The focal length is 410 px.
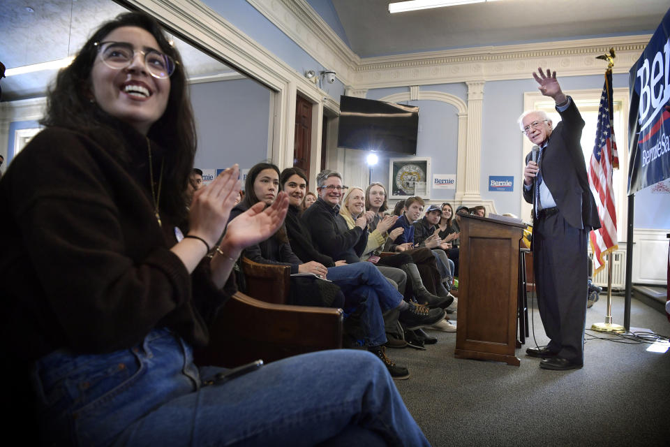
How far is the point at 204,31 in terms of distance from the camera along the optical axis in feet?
11.9

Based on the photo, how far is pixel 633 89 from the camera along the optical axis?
321cm

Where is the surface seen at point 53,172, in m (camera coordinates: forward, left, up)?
(0.58, 0.39, 0.07)

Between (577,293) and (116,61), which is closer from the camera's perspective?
(116,61)

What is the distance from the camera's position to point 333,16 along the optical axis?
6.07 m

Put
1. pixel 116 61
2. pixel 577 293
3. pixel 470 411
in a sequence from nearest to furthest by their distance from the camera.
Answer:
1. pixel 116 61
2. pixel 470 411
3. pixel 577 293

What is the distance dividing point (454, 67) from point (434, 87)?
0.43 m

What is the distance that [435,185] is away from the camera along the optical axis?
265 inches

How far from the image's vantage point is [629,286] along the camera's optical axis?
10.9 ft

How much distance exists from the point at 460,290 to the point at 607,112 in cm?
216

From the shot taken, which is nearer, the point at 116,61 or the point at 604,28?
the point at 116,61

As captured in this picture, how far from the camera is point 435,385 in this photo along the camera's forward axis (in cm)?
198

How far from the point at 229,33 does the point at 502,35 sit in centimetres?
444

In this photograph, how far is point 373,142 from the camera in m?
6.62

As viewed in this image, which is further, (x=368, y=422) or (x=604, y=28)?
(x=604, y=28)

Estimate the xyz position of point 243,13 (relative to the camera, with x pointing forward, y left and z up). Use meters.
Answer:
(4.13, 0.92, 2.09)

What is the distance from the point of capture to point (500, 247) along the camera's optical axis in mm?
2418

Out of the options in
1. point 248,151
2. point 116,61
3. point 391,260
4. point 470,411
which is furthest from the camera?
point 248,151

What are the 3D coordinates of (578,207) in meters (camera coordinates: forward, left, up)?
(2.30, -1.36, 0.09)

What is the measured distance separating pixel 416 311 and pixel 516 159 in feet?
15.3

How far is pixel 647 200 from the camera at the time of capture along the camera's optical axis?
5852 millimetres

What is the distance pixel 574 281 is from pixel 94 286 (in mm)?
2468

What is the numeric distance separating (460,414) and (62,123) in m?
1.63
